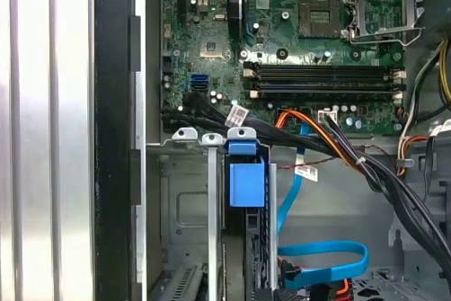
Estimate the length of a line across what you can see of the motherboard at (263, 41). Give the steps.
Real size: about 23.1 cm
Endpoints: (163, 41), (399, 41)
Size in the image = 399 - 163 = 236 px
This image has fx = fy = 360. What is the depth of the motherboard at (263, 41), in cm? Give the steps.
Distance = focal length * real size / size in the image = 360 * 23.1 / 236 = 35.2 cm
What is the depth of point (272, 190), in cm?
22.5
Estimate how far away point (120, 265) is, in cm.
19.6
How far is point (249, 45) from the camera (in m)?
0.36
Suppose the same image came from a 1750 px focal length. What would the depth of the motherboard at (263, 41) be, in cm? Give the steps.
Distance = focal length * real size / size in the image = 1750 * 23.1 / 236 = 171.3 cm
